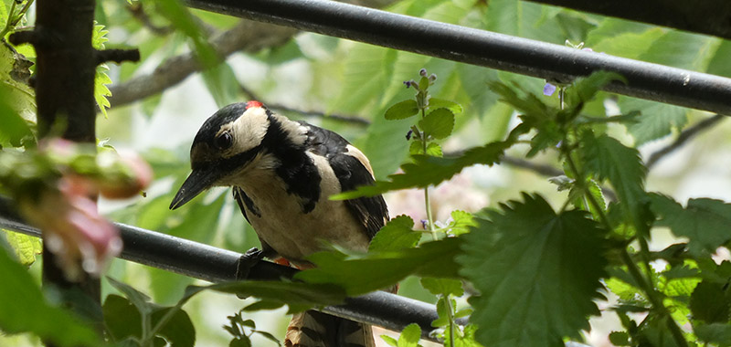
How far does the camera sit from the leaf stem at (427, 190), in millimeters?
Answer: 550mm.
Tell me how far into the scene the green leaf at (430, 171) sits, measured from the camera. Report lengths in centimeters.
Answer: 48.6cm.
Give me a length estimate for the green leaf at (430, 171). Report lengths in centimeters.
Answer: 7.0cm.
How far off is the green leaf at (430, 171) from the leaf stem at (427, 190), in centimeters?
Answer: 6.4cm.
